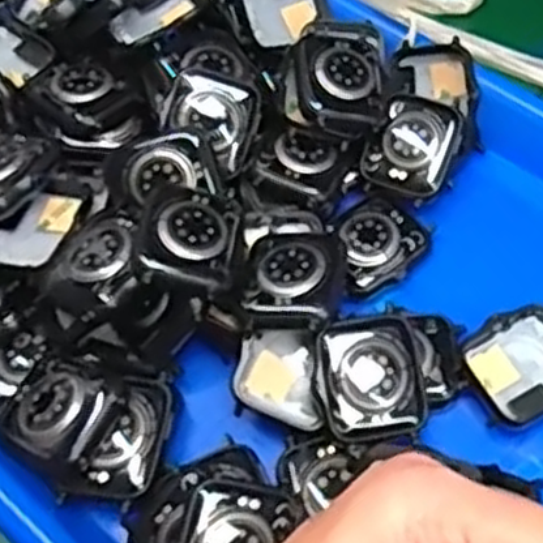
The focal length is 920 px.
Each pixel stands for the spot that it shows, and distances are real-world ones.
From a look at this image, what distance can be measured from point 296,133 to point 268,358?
9.2cm

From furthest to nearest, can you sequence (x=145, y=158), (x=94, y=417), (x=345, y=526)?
(x=145, y=158), (x=94, y=417), (x=345, y=526)

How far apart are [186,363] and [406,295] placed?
8.8 centimetres

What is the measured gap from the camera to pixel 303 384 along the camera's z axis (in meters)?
0.339

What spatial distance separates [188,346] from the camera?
1.158ft

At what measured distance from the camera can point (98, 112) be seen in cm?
38.9

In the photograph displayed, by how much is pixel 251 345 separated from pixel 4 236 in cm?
11.0

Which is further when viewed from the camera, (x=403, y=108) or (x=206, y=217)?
(x=403, y=108)

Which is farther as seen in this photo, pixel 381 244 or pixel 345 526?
pixel 381 244

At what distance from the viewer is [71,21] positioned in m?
0.401

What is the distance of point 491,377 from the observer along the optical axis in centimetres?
33.4

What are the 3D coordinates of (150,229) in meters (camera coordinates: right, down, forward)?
(-0.043, -0.016, 0.338)

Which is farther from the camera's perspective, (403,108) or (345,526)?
(403,108)

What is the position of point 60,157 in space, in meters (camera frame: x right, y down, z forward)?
(-0.084, -0.047, 0.382)

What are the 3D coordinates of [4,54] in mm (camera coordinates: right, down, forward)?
(-121, -100, 431)

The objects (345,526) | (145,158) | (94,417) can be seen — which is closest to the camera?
(345,526)

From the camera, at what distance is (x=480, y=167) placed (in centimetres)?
38.9

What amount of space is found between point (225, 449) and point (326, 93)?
141 millimetres

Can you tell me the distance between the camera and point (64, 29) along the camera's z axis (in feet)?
1.322

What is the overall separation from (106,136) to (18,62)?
6.9 cm

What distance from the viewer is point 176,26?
39.5 centimetres

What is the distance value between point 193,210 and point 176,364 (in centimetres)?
5.8

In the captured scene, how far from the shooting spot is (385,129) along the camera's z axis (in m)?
0.372
